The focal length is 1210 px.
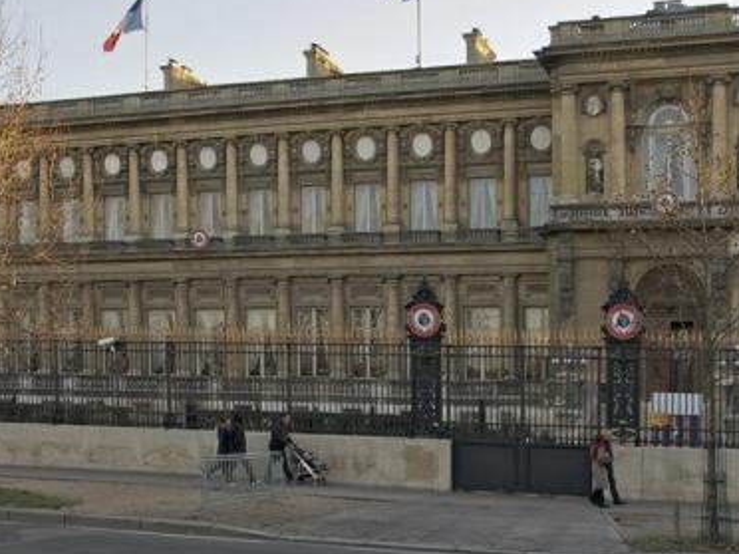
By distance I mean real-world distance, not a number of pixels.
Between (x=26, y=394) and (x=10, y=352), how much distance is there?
1979 millimetres

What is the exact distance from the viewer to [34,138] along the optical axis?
91.3 ft

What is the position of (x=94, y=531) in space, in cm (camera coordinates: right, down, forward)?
(-437, 403, 1911)

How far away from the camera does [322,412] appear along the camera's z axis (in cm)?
2706

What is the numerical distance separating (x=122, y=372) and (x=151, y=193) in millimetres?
41312

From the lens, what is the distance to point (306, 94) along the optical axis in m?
64.9

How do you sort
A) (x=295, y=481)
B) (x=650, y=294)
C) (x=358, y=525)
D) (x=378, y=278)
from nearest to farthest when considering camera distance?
(x=358, y=525) → (x=295, y=481) → (x=650, y=294) → (x=378, y=278)

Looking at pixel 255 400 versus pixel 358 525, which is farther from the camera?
pixel 255 400

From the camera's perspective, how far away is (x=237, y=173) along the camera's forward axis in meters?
66.7

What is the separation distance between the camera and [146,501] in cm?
2188

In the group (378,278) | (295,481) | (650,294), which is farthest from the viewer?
(378,278)

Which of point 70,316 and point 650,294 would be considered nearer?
point 650,294

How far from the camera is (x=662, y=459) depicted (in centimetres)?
2458

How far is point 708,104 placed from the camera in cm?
5303

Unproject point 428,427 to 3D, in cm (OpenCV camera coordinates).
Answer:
(123, 319, 2579)

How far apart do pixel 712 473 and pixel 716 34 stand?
37.6 m

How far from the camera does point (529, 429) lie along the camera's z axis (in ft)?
83.9

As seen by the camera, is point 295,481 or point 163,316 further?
point 163,316

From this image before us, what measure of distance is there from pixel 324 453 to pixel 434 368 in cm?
303

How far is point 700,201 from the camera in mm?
21112

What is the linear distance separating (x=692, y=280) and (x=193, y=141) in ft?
155

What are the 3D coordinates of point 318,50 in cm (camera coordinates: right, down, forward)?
(-283, -1264, 6680)

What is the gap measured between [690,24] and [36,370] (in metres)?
35.1
